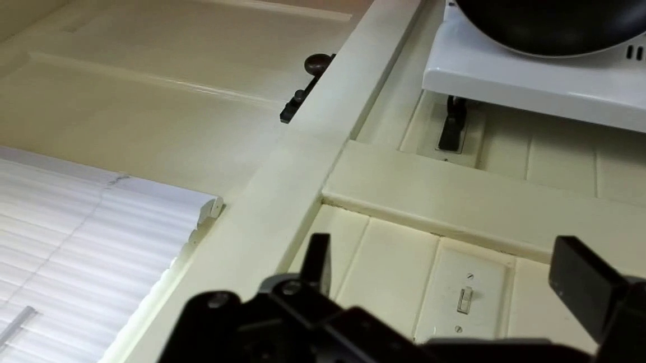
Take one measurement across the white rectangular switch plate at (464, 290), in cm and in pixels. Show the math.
Real size: about 7.4 cm
Edges: (426, 293), (499, 313)
Size in pixels = sqrt((499 - 426)^2 + (313 - 293)^2) = 76 px
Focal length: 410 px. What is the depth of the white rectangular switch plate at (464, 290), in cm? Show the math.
Distance = focal length * real size / size in pixels = 410 * 7.4 / 76 = 39.9 cm
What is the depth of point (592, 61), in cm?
49.8
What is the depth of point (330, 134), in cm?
55.0
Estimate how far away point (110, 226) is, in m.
0.56
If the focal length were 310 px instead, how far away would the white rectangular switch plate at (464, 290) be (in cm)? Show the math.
Distance = focal length * real size / size in pixels = 310 * 7.4 / 76 = 30.2 cm
